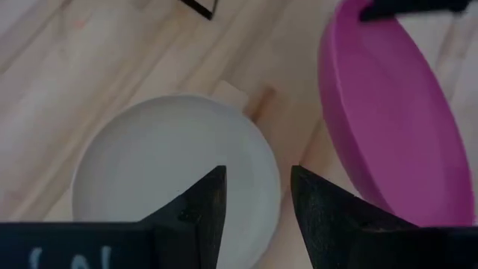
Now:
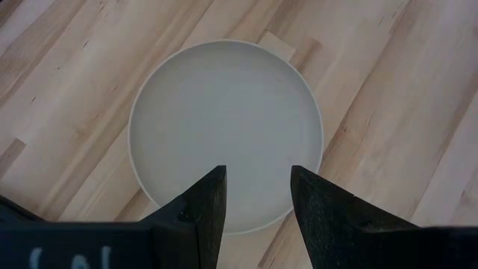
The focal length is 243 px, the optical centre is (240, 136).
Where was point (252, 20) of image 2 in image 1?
[206, 69]
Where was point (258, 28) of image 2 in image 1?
[212, 77]
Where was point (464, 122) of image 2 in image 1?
hidden
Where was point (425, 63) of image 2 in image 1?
hidden
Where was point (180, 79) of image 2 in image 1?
[131, 132]
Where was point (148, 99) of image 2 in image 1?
[95, 155]
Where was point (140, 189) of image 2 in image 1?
hidden
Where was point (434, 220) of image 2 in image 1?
hidden
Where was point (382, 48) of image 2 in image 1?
hidden
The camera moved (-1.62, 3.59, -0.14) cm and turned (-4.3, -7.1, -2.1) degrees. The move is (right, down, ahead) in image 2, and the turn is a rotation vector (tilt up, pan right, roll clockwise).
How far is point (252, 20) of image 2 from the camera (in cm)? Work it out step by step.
Same point in image 1: (206, 69)
Lens distortion: small
Without the rotation = (206, 69) rotated by (4.3, 7.1, 2.1) degrees = (239, 49)
Disparity in y = 49 − 20 = 29 px
Pixels from centre = 49 − 136 = -87 px
Depth = (focal length × move down − pixels from centre × move ahead) ÷ disparity = (243 × 3.59 − (-87) × (-0.14)) ÷ 29 = (872.37 − 12.18) ÷ 29 = 860.19 ÷ 29 = 29.7 cm
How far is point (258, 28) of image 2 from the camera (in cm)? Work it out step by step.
Same point in image 1: (212, 77)
Lens distortion: small
Without the rotation = (212, 77) rotated by (4.3, 7.1, 2.1) degrees = (245, 57)
Disparity in y = 57 − 28 = 29 px
Pixels from centre = 57 − 136 = -79 px
Depth = (focal length × move down − pixels from centre × move ahead) ÷ disparity = (243 × 3.59 − (-79) × (-0.14)) ÷ 29 = (872.37 − 11.06) ÷ 29 = 861.31 ÷ 29 = 29.7 cm
